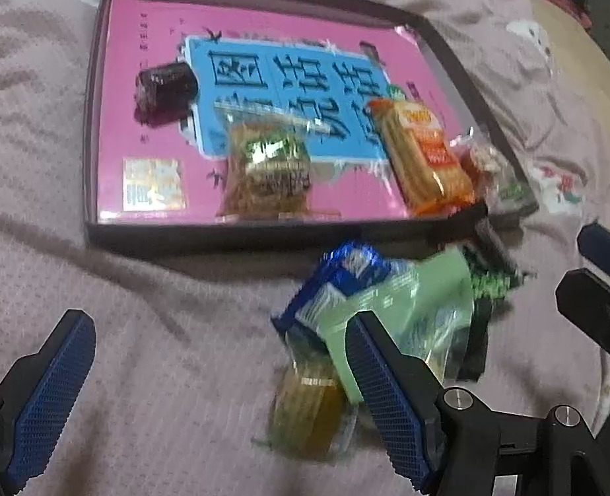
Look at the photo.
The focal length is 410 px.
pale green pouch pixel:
408,308
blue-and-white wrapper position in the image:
332,279
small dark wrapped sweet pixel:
165,87
